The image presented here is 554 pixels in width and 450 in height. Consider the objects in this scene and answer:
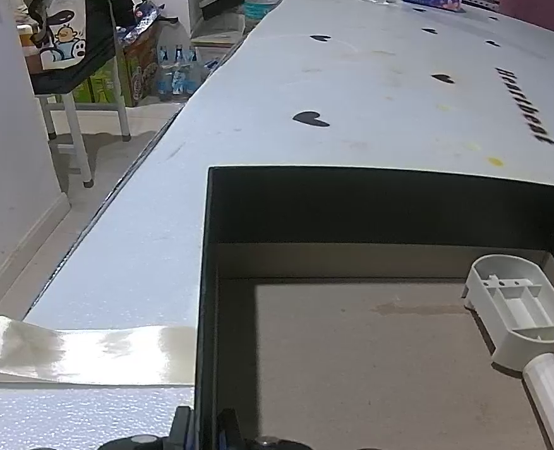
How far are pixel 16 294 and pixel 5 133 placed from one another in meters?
0.46

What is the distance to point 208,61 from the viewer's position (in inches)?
84.48

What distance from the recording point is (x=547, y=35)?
879mm

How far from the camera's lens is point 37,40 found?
119.2 cm

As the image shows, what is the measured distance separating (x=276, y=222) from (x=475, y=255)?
113 mm

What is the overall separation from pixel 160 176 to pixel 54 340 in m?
0.15

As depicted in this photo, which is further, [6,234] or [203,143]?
[6,234]

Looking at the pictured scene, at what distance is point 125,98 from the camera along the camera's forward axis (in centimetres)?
198.8

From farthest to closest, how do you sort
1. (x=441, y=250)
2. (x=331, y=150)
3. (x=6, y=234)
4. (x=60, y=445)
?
(x=6, y=234), (x=331, y=150), (x=441, y=250), (x=60, y=445)

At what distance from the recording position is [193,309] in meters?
0.23

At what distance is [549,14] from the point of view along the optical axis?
4.803 ft

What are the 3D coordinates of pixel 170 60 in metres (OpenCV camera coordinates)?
(-0.482, -0.805, 2.135)

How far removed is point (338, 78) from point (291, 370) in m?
0.36

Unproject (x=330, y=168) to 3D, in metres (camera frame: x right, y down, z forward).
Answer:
(0.024, -0.025, 0.210)

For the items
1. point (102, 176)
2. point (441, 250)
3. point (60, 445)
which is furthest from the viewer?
point (102, 176)

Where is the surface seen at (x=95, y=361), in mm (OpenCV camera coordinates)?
(-83, 61, 198)

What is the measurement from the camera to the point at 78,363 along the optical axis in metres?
0.20

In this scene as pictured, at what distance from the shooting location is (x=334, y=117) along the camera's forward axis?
408 millimetres

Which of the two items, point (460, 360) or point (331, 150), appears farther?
point (331, 150)

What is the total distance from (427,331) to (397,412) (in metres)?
0.05

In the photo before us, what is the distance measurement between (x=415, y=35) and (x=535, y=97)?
0.21 m

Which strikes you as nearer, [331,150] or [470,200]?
[470,200]

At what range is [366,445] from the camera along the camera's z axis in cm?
17.6
